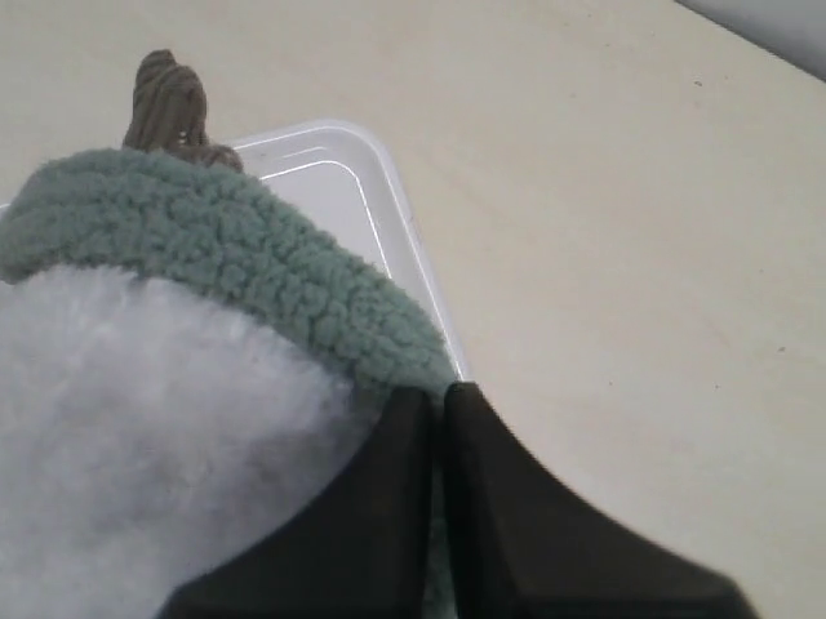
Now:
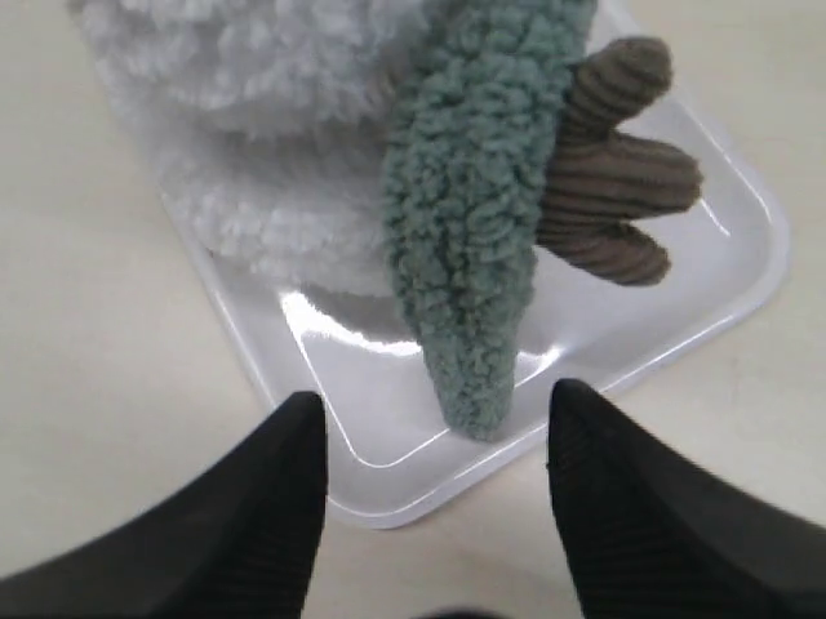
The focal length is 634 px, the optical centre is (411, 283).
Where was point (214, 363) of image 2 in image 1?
out of view
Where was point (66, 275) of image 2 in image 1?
out of view
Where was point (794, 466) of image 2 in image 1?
out of view
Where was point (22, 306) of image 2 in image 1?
out of view
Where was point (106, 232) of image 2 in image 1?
out of view
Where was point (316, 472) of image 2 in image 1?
on the gripper
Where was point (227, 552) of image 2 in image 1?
on the gripper
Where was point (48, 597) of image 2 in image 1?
on the gripper
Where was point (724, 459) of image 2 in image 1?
out of view
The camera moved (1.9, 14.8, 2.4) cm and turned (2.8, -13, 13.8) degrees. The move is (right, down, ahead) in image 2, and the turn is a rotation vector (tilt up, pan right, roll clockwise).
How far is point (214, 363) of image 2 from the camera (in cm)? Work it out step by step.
Same point in image 1: out of view, so can't triangulate
Depth ≈ 25.0 cm
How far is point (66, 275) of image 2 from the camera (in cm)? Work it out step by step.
Same point in image 1: out of view, so can't triangulate
Depth ≈ 26.7 cm
